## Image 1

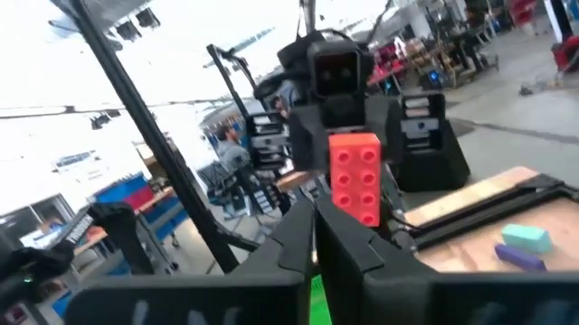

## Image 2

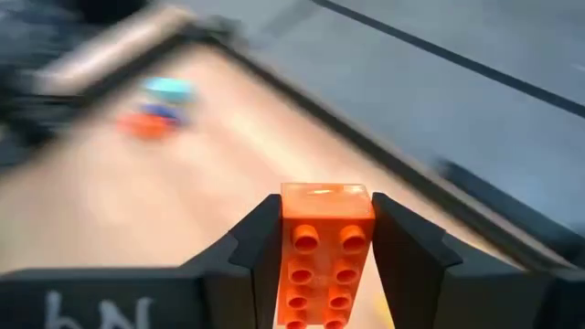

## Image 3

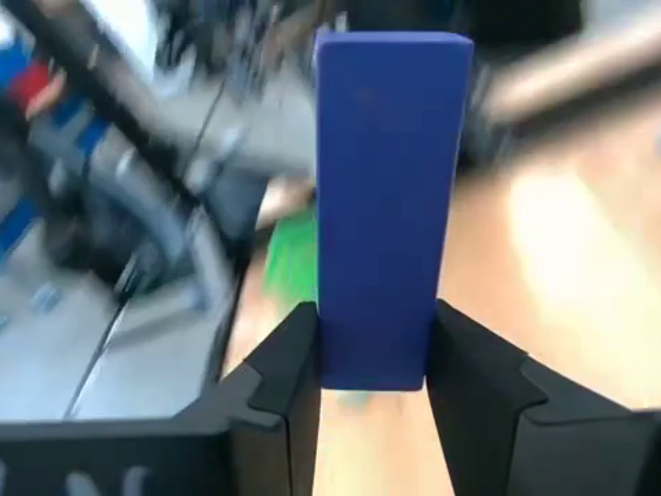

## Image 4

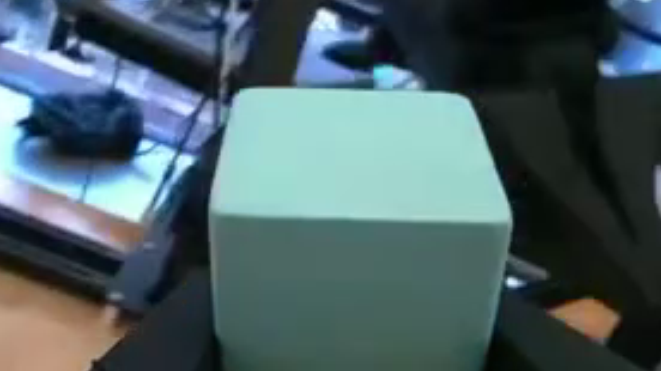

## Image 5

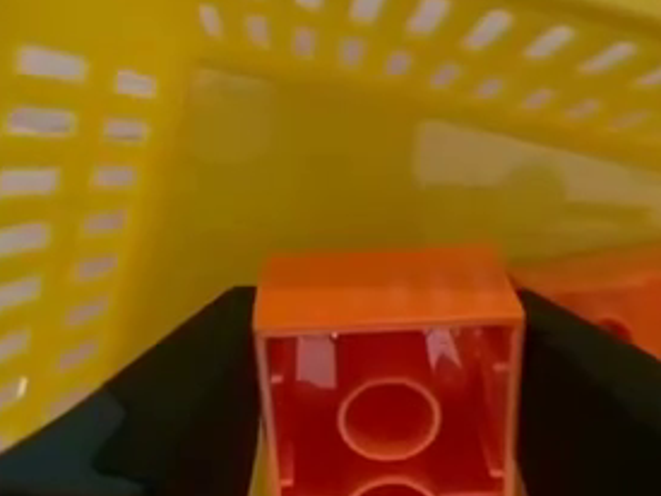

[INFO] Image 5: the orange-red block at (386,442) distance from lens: 9.3 cm
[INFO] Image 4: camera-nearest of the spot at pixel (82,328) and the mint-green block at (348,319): the mint-green block at (348,319)
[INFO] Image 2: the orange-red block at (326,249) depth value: 9.5 cm
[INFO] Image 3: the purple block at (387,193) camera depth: 8.4 cm
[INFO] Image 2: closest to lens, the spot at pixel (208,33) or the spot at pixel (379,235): the spot at pixel (379,235)
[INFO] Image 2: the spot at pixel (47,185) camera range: 44.4 cm
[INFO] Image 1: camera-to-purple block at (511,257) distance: 49.2 cm
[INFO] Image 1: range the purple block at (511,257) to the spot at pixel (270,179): 173.6 cm
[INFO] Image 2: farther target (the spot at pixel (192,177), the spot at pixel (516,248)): the spot at pixel (192,177)
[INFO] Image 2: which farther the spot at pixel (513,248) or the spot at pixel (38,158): the spot at pixel (38,158)
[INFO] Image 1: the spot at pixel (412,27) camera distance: 528.6 cm
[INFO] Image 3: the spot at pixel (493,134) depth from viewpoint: 59.5 cm
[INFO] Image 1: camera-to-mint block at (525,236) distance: 49.8 cm
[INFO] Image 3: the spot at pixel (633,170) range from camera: 47.3 cm
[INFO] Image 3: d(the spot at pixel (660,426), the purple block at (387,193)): 5.5 cm
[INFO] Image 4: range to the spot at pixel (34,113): 302.0 cm
